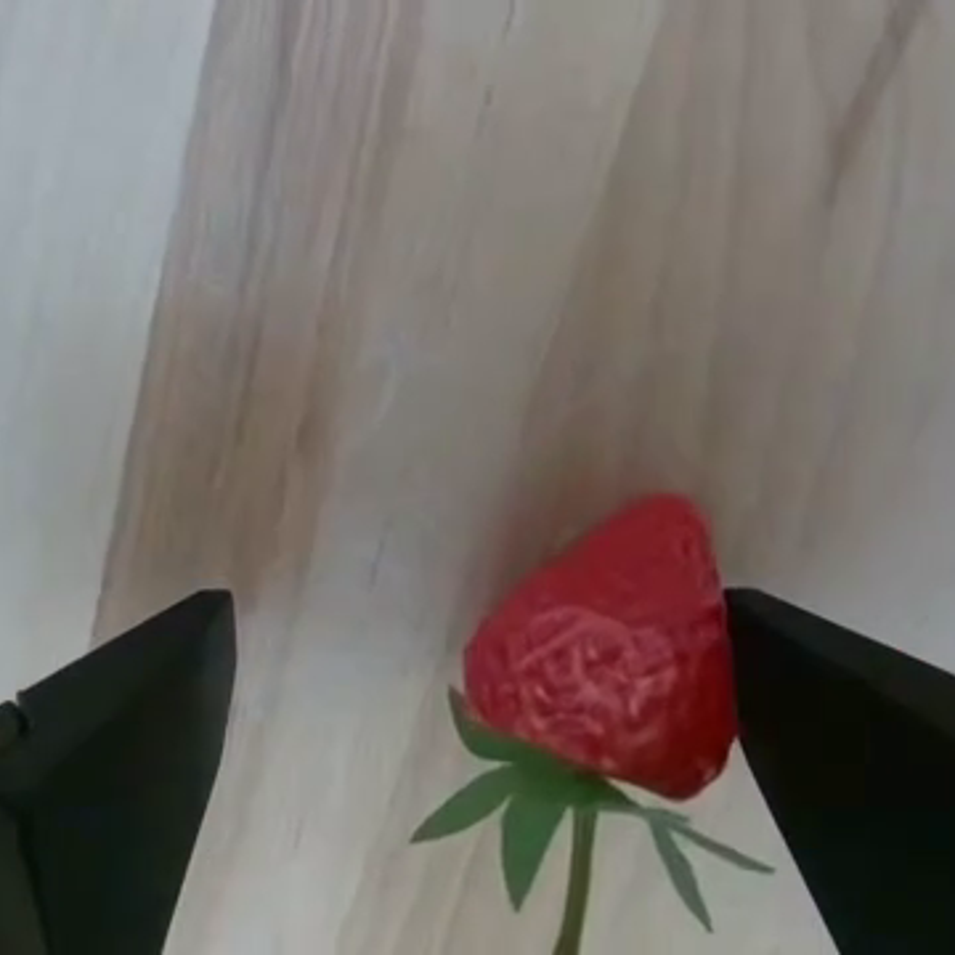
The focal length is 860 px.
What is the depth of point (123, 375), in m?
0.11
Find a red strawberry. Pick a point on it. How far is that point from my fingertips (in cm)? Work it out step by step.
Where the fingertips would meet: pixel (484, 636), depth ≈ 11.0 cm
Red strawberry: pixel (608, 653), depth ≈ 9.0 cm
Ahead = object depth - fingertip depth = 9.0 - 11.0 = -2.0 cm
Right of the fingertips ≈ 1.1 cm
Down from the fingertips ≈ -0.2 cm
Total distance = √(ahead² + right² + down²) = √((-2.0)² + 1.1² + (-0.2)²) = 2.3 cm
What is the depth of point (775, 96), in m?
0.09
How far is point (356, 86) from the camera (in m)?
0.09
